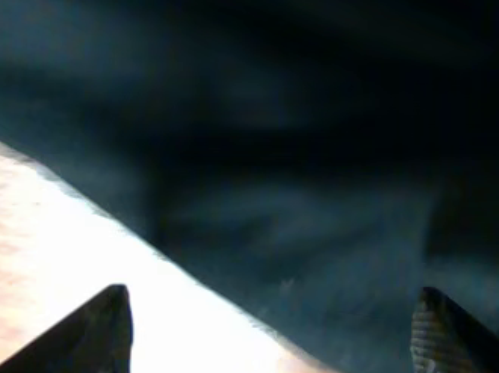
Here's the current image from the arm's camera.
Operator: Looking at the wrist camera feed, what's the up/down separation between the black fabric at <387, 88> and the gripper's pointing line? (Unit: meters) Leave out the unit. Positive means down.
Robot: -0.038
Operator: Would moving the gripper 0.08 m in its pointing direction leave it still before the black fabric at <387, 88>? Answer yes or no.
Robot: No.
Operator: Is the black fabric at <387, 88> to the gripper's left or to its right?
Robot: right
